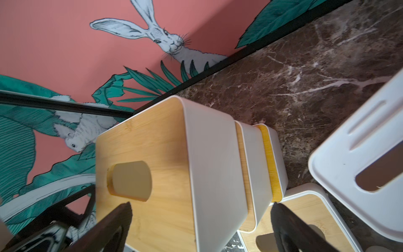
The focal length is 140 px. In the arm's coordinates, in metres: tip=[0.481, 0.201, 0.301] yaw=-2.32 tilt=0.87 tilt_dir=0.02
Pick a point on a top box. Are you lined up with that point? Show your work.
Top box: pixel (165, 152)
Where the gripper would land, going straight down: (212, 204)
Offset right in the picture ≈ -0.035 m
Offset up in the picture ≈ 0.036 m
Picture right, in the arm's axes = (cos(yaw), sin(yaw)) = (cos(-2.32), sin(-2.32)) = (-0.681, -0.732)
Picture up, in the arm's axes = (-sin(yaw), cos(yaw)) = (0.732, -0.681)
Move = offset right × picture right + offset up × picture up = -0.035 × (-0.681, -0.732) + 0.036 × (0.732, -0.681) = (0.050, 0.001) m
New position = tip + move = (0.481, 0.201) + (0.050, 0.001) = (0.531, 0.202) m
Distance to move = √(0.050² + 0.001²) = 0.050 m
Lined up (within 0.02 m)? 0.050 ≥ 0.02, so no
